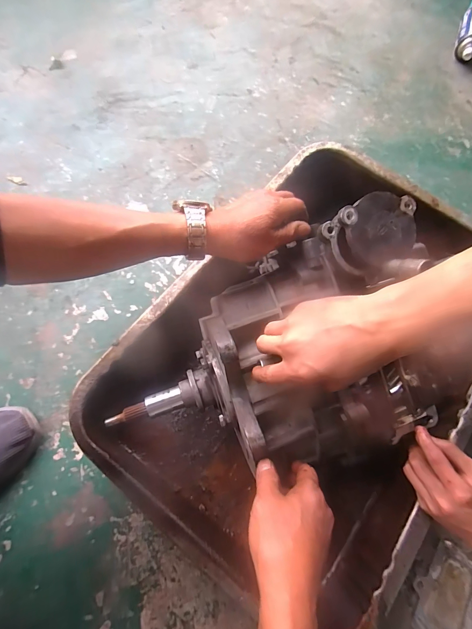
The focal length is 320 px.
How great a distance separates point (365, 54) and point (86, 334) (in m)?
0.924

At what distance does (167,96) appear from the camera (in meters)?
0.747

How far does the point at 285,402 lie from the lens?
1.199ft

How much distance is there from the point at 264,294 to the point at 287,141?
48.3cm

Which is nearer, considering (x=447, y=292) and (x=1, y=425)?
(x=447, y=292)

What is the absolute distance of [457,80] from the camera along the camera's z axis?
0.791 metres

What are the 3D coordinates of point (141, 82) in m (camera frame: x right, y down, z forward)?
(-0.216, -0.531, 0.758)

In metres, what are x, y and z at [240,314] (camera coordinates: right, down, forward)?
(0.005, 0.001, 0.360)

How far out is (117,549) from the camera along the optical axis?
444 millimetres

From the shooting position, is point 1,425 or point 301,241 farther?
point 1,425

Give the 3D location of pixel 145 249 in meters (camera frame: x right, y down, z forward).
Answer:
(-0.086, -0.062, 0.313)

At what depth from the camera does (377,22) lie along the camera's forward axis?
2.744 feet

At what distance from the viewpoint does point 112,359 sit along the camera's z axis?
0.431 meters

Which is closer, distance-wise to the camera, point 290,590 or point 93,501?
point 290,590

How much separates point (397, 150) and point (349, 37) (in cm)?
39.3

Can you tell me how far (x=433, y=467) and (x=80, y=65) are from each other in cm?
102.9

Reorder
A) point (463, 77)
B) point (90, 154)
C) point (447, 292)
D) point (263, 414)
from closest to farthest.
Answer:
point (447, 292)
point (263, 414)
point (90, 154)
point (463, 77)

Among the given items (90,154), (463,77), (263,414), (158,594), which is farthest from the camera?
(463,77)

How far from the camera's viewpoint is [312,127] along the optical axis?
2.361ft

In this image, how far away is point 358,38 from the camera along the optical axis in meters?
0.826

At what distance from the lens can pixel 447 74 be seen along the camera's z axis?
31.03 inches

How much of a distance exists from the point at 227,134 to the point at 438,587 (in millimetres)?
856

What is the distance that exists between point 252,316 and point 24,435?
37.2cm
